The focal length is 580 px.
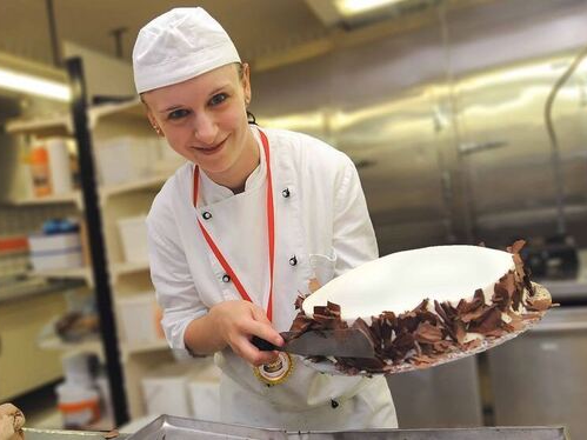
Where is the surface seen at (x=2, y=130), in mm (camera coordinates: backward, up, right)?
(-4056, 647, -2090)

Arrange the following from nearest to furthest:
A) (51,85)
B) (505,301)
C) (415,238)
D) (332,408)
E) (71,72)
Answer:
1. (505,301)
2. (332,408)
3. (415,238)
4. (71,72)
5. (51,85)

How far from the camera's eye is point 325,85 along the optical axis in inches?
115

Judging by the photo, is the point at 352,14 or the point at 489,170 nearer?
the point at 352,14

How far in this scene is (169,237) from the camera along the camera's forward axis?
106 cm

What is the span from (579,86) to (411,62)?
87cm

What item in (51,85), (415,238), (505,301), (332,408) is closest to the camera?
(505,301)

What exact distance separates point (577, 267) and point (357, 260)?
1.48 metres

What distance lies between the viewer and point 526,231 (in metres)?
3.20

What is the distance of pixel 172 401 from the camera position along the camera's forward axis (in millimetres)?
2394

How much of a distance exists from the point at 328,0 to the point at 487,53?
5.77 ft

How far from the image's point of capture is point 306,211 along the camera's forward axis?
1.01m

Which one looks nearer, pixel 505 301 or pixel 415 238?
pixel 505 301

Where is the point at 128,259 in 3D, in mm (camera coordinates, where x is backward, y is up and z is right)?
(-2394, -166, -693)

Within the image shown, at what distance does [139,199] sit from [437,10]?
1936mm

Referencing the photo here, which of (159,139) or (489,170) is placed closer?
(159,139)

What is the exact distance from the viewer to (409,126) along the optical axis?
10.4 ft

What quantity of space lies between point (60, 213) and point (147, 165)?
2.59 meters

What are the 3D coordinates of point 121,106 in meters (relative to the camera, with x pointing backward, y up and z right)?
(-2.23, 0.44, -0.67)

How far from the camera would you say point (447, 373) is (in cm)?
208

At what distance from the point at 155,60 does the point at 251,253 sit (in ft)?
1.19

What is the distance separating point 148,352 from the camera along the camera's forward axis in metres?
2.55

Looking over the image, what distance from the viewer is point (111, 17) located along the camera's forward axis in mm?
1175
